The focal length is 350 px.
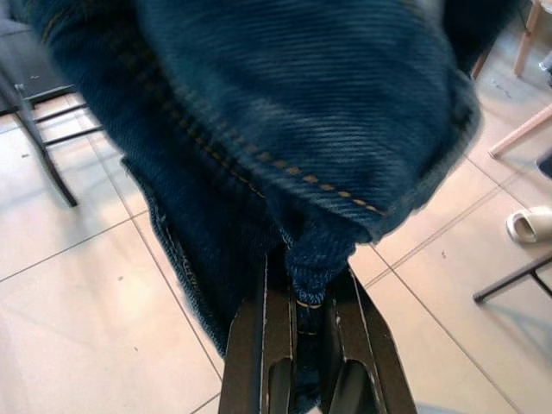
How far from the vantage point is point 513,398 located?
0.843 metres

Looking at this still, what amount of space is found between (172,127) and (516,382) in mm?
1080

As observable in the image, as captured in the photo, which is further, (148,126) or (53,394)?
(53,394)

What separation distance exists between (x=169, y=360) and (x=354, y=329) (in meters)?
0.867

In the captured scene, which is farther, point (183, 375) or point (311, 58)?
point (183, 375)

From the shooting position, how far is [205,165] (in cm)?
11.1

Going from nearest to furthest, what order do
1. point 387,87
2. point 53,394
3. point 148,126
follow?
point 387,87, point 148,126, point 53,394

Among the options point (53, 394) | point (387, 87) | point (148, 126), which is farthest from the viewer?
point (53, 394)

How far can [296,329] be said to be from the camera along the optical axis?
72mm

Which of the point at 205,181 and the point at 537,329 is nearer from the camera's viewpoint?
the point at 205,181

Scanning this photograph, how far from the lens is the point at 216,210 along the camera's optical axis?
0.372 ft

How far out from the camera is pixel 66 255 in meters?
0.906

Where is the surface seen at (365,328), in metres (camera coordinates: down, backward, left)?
(0.024, -0.070, -0.017)

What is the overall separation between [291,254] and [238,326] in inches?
0.73

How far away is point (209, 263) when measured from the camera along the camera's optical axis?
0.113 m

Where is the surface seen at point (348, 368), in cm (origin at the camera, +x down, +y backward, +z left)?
(3.0, -6.5, -1.3)

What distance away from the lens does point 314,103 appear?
69 millimetres

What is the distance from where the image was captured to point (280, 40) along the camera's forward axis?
0.069 metres

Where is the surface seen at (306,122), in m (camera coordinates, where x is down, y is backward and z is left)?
(-0.016, -0.069, -0.006)

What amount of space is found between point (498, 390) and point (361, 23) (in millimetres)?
1059

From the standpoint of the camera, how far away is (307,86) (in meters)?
0.070

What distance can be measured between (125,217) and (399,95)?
100.6 centimetres

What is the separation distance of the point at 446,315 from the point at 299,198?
0.999m
